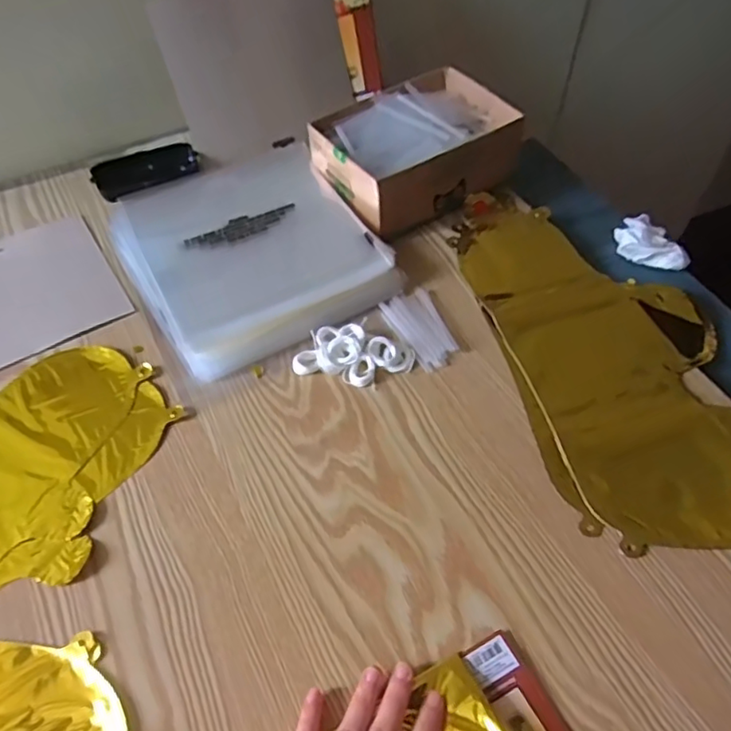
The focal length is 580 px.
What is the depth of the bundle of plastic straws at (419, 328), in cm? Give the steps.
Edge pixels: (399, 295), (439, 368)
Real span ≈ 7.5 cm
Span in the image = √((439 - 399)² + (368 - 295)²) = 83 px
Depth = focal length × real span / span in the image = 580 × 7.5 / 83 = 52.4 cm
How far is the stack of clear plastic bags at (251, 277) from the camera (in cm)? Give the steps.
Edge pixels: (145, 303), (348, 206)
Real span ≈ 21.8 cm
Span in the image = √((348 - 145)² + (303 - 206)²) = 225 px
Depth = focal length × real span / span in the image = 580 × 21.8 / 225 = 56.2 cm
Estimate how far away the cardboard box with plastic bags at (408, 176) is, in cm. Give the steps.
Edge pixels: (335, 190), (512, 104)
Real span ≈ 20.2 cm
Span in the image = √((512 - 335)² + (190 - 104)²) = 197 px
Depth = focal length × real span / span in the image = 580 × 20.2 / 197 = 59.5 cm
